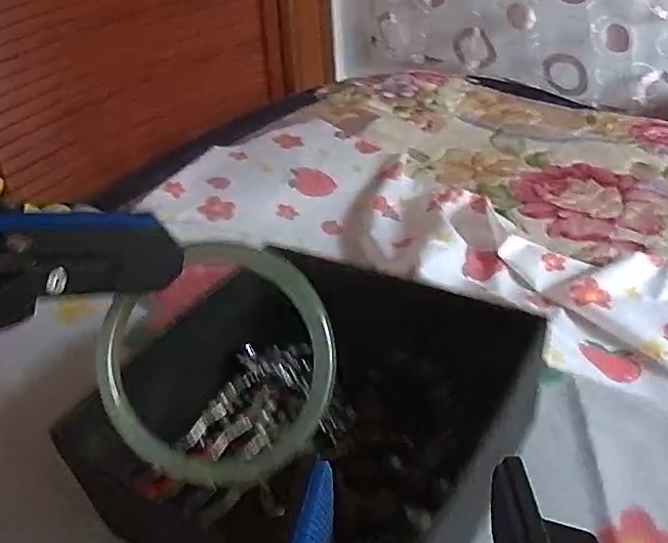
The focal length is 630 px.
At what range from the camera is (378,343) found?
0.843 feet

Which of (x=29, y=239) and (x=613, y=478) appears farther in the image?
(x=613, y=478)

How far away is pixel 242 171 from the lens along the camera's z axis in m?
0.992

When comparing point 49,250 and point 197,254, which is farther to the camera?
point 197,254

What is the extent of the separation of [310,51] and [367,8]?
26.5cm

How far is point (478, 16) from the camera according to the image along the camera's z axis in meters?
1.972

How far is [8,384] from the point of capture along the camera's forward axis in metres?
0.303

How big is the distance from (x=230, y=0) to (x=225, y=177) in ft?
1.502

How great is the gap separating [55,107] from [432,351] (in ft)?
2.969

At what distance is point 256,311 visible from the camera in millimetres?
271

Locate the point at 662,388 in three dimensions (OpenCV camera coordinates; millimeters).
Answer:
(344, 121, 593)

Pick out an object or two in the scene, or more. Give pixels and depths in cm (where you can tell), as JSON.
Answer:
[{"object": "box", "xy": [467, 502], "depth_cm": 17.1}, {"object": "bangle", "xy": [209, 471]}, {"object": "silver chain", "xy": [251, 408]}]

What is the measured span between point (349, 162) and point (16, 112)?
0.565 metres

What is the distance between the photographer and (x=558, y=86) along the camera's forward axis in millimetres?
1933

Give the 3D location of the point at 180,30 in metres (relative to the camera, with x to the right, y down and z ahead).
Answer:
(-0.296, -0.454, 1.109)

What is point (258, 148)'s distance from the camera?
3.525ft

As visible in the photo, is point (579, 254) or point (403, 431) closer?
point (403, 431)

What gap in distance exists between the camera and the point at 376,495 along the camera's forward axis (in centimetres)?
20.3
